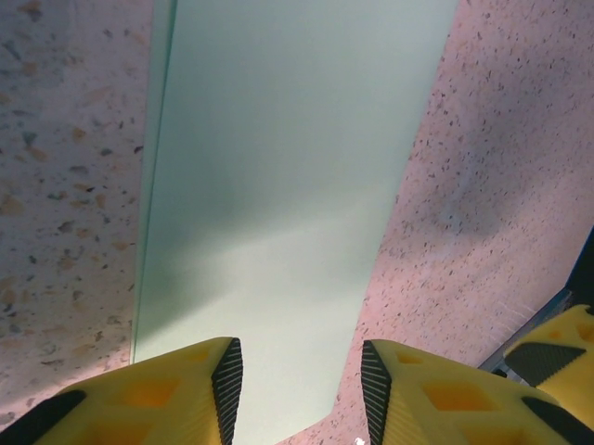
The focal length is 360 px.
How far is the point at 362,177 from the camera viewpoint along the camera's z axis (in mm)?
127

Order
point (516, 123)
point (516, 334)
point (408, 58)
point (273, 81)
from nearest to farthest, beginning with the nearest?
1. point (273, 81)
2. point (408, 58)
3. point (516, 123)
4. point (516, 334)

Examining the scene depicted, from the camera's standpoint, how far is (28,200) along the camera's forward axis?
0.068 metres

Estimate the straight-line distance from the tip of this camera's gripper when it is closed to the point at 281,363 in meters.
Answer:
0.053

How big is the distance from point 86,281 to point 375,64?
99 mm

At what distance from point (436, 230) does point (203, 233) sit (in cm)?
12.5

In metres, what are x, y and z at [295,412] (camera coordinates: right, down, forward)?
(-0.001, 0.086, 0.162)

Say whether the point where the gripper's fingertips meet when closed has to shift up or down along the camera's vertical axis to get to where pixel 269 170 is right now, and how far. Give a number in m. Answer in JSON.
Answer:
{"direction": "up", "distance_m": 0.049}

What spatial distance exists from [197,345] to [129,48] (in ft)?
0.209

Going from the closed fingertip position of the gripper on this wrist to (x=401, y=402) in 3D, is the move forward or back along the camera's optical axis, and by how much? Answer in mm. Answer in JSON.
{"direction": "back", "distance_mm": 32}

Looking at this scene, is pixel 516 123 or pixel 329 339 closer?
pixel 329 339

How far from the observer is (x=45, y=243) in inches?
2.87

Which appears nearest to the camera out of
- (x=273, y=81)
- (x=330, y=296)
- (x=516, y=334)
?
(x=273, y=81)

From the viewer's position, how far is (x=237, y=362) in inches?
3.43

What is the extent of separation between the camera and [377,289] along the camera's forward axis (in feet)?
0.541

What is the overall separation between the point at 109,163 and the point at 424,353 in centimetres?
7.8

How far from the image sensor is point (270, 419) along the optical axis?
15.2 centimetres

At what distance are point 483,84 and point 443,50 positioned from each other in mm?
38

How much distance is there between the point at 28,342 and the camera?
78 millimetres

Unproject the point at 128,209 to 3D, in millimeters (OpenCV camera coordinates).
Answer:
(-38, -3, 81)

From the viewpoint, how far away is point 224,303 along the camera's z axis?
11.0 cm

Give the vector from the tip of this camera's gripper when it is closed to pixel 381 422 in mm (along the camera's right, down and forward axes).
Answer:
(16, 7, -19)

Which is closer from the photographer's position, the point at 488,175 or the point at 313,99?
the point at 313,99

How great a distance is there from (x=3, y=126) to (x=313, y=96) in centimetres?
7.0

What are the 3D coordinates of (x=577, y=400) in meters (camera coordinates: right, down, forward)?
(0.106, 0.068, 0.135)

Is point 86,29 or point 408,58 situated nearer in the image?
point 86,29

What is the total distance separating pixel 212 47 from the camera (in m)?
0.079
